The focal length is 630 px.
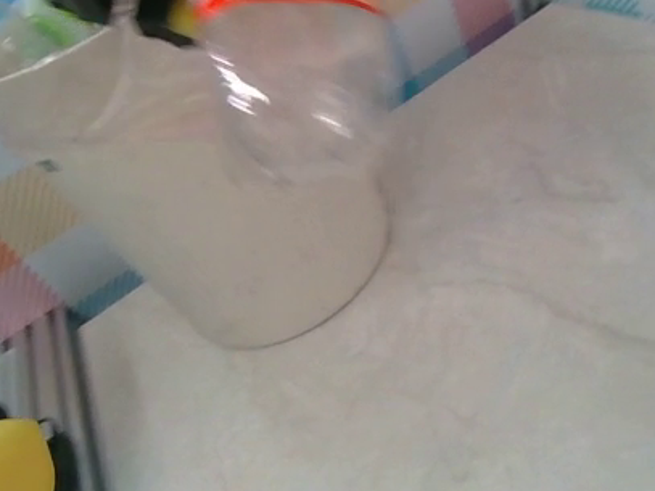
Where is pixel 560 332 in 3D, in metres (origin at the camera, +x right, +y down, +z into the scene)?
(0.166, 0.062, 0.446)

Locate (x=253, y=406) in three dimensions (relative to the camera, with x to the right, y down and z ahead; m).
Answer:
(-0.059, 0.130, 0.521)

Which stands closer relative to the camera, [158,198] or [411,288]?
[158,198]

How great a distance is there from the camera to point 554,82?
0.664 m

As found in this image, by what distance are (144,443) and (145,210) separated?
0.217 metres

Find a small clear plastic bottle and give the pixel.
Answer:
(304, 89)

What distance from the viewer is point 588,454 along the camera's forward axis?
0.379 m

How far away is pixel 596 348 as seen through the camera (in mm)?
425

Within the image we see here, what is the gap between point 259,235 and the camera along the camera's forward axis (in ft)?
1.575

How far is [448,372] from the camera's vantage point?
0.464m

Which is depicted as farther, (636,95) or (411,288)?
(636,95)

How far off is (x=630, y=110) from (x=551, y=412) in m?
0.326

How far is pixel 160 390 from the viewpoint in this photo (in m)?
0.582

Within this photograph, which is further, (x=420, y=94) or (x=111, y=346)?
(x=420, y=94)

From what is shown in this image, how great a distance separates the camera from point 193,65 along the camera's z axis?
376 millimetres

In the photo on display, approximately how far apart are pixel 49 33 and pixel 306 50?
1.252 ft

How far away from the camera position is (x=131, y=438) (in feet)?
1.820

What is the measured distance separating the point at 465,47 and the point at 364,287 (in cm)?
44.7
